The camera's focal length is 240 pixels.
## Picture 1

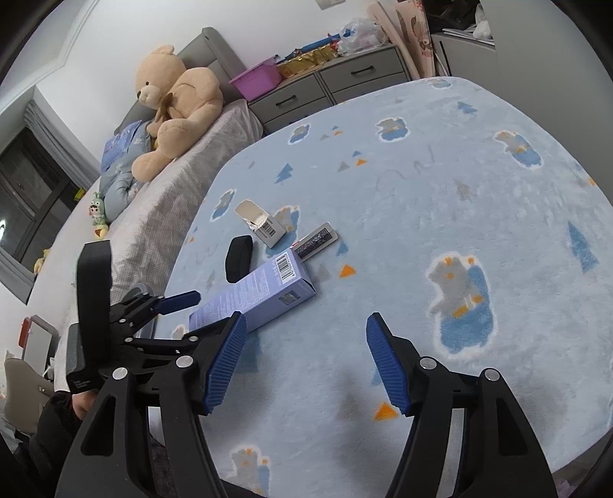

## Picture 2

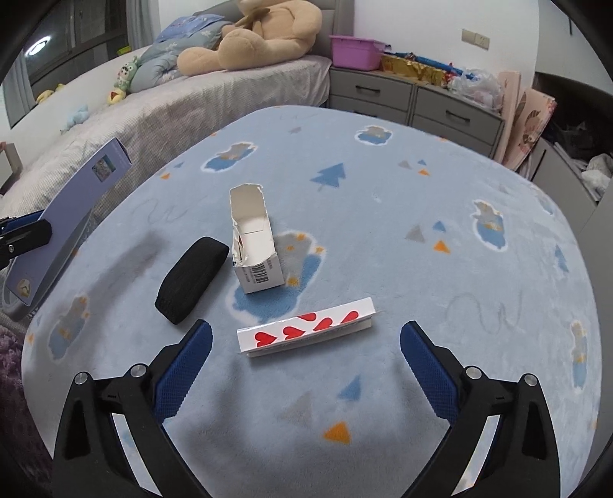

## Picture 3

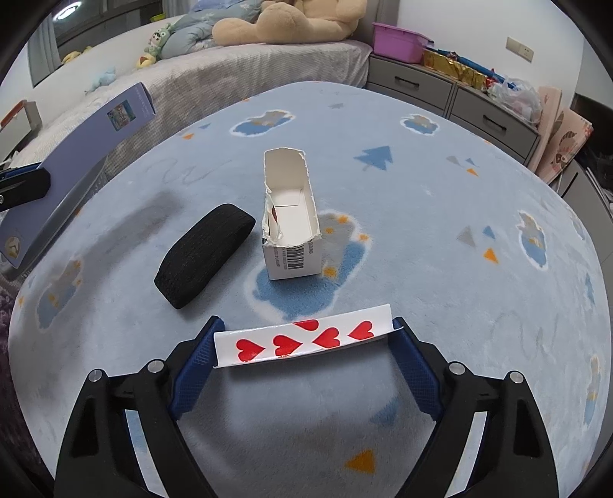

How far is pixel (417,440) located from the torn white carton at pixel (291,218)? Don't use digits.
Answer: thirteen centimetres
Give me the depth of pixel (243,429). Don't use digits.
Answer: nine centimetres
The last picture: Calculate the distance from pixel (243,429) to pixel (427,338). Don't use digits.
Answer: eleven centimetres
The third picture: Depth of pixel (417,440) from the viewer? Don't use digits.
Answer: eight centimetres
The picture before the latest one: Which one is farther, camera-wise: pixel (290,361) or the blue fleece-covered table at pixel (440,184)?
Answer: the blue fleece-covered table at pixel (440,184)
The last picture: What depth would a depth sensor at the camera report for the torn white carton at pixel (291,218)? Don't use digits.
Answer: twelve centimetres
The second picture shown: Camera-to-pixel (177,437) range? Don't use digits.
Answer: ten centimetres
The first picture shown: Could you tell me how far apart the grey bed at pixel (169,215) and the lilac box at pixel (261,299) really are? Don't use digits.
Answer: sixty-seven centimetres
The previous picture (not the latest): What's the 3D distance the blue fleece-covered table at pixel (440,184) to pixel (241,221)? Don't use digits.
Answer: twenty-four centimetres
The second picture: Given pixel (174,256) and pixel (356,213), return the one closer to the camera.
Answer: pixel (174,256)
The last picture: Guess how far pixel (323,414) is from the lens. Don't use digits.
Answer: nine centimetres
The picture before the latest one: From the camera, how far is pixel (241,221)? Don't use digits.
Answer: sixteen centimetres
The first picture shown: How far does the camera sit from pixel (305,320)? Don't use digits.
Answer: twenty-one centimetres
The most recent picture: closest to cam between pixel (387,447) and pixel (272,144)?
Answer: pixel (387,447)
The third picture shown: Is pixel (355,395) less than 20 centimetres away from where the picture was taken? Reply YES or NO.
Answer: YES
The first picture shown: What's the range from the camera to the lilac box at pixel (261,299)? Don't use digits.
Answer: twenty-one centimetres
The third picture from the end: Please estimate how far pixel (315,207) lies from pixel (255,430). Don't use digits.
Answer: twenty-six centimetres
